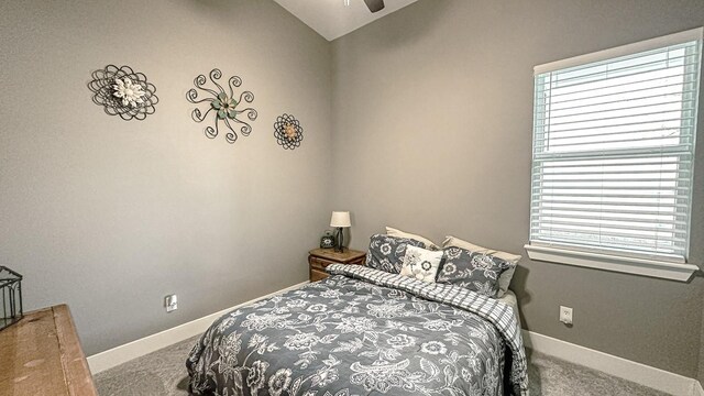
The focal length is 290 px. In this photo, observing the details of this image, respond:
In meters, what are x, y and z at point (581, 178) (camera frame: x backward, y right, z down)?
(-2.08, 1.64, -0.14)

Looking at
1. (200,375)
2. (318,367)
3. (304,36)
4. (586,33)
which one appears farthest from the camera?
(304,36)

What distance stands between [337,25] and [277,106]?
120 cm

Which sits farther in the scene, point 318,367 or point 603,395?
point 603,395

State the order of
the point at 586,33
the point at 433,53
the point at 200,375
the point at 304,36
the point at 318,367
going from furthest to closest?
the point at 304,36 → the point at 433,53 → the point at 586,33 → the point at 200,375 → the point at 318,367

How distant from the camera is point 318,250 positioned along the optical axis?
11.5 ft

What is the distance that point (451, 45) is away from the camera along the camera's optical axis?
2.65m

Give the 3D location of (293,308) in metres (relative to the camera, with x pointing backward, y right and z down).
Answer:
(-1.86, -0.38, 0.71)

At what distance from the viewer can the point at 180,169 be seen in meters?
2.43

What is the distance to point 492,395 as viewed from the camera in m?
1.46

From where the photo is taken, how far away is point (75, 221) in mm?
1956

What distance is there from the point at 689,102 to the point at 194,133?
344 cm

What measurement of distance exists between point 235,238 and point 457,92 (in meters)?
2.48

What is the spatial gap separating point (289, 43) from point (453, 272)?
2856 mm

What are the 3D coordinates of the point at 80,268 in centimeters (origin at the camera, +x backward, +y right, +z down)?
(-198, -185, 48)

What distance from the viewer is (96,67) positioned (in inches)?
78.6

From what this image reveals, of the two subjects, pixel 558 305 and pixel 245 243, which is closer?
pixel 558 305

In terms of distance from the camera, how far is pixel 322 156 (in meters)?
3.61

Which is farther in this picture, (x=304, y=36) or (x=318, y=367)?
(x=304, y=36)

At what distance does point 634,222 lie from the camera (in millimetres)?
1907

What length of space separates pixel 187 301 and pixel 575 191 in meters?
3.22

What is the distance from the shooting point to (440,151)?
2764mm

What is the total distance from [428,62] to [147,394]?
3391 millimetres
